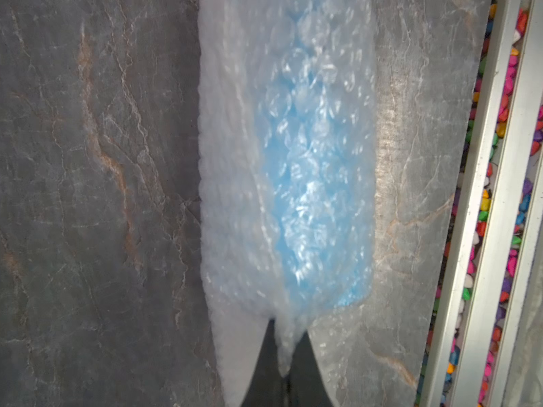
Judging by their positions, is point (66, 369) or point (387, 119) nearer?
point (387, 119)

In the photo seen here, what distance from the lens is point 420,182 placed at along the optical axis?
0.168 meters

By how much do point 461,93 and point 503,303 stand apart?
0.520ft

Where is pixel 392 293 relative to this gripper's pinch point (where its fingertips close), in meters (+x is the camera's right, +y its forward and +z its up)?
(0.091, 0.080, -0.017)

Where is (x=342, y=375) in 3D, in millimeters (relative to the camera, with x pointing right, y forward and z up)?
(58, 183, -130)

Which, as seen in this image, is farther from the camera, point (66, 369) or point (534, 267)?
point (66, 369)

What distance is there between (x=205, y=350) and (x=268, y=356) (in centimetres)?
14.6

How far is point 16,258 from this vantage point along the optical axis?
19.4cm

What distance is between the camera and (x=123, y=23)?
17.5 centimetres

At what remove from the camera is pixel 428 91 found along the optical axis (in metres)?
0.163

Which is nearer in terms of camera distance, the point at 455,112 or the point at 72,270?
the point at 455,112

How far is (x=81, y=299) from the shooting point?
193mm

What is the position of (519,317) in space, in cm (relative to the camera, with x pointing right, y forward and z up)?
(19.7, 17.4, -8.5)

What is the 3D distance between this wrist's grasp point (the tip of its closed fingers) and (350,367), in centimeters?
12.9

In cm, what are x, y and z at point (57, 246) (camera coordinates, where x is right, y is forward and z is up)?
(-17.1, 19.1, -3.2)

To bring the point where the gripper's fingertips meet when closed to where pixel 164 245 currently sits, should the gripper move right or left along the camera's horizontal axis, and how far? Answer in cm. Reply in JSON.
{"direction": "left", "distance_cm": 8.9}

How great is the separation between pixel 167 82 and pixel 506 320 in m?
0.319

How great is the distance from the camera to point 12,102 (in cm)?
18.5

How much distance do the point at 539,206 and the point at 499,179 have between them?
37 mm

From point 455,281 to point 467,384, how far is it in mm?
82

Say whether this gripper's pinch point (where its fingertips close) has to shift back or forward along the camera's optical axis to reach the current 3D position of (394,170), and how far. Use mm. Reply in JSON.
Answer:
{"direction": "forward", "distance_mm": 73}

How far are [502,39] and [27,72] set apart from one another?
0.361m

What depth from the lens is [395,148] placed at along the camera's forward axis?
0.167 metres

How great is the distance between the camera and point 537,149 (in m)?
0.166

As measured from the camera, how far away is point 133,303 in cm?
19.0
